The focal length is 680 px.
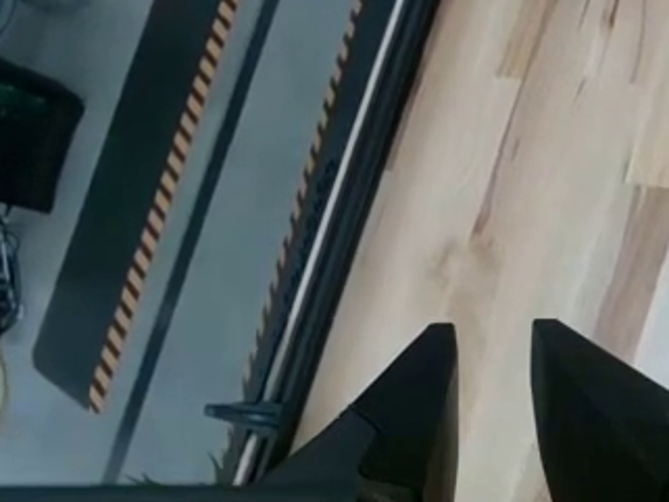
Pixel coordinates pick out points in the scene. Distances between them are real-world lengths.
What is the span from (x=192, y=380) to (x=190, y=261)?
359 millimetres

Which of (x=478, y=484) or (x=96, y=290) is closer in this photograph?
(x=478, y=484)

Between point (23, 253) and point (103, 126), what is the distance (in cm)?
63.2

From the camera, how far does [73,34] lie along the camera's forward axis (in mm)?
2968

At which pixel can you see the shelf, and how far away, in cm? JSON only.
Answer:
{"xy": [492, 353], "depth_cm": 43.5}

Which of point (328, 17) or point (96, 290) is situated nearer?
point (328, 17)

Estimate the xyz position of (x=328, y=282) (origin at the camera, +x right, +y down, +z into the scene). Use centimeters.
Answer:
(-0.3, 2.4, 52.7)

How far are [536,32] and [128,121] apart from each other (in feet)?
7.47

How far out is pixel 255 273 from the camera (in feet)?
6.37

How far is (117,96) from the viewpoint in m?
2.62

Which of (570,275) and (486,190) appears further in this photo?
(486,190)

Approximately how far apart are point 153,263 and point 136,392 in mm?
405

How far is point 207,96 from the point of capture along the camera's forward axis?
2.26 m

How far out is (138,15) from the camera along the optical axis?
8.686 feet

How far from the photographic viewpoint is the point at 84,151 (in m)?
2.71

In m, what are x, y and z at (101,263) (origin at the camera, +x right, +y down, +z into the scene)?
(-0.795, 0.041, 2.470)

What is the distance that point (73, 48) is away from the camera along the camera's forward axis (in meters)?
2.94

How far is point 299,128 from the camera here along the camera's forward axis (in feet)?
6.32
